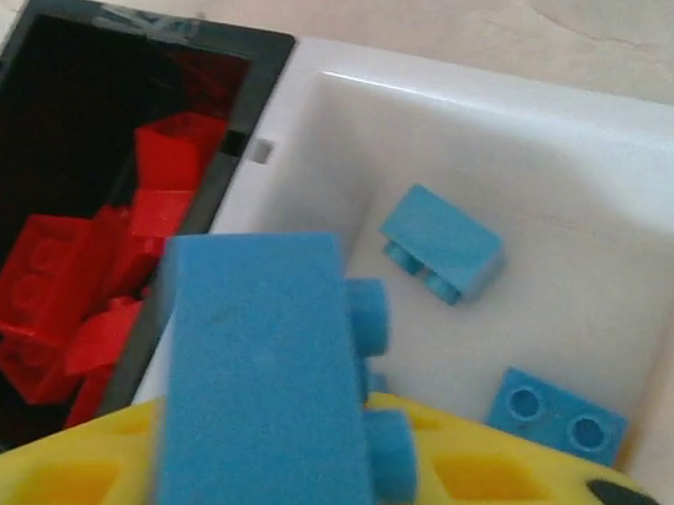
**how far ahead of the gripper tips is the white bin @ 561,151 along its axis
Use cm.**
5.7

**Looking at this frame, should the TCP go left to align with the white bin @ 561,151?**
nope

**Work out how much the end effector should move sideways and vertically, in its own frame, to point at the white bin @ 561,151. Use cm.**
right by 6.8; up by 2.6

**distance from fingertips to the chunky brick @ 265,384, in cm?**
4.0

